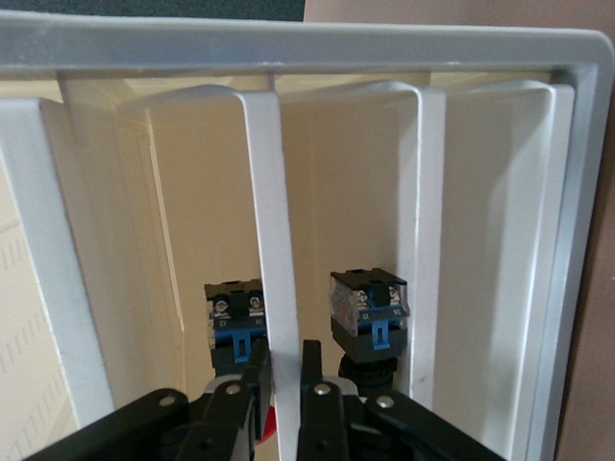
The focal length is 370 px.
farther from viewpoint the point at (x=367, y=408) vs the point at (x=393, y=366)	The point at (x=393, y=366).
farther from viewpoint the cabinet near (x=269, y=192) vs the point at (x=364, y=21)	The point at (x=364, y=21).
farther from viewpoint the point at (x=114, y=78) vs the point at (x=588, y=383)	The point at (x=588, y=383).
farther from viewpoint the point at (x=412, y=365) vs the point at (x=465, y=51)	The point at (x=412, y=365).
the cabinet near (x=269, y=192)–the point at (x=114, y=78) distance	5.7 centimetres.
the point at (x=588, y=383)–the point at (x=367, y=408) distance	14.9 centimetres.
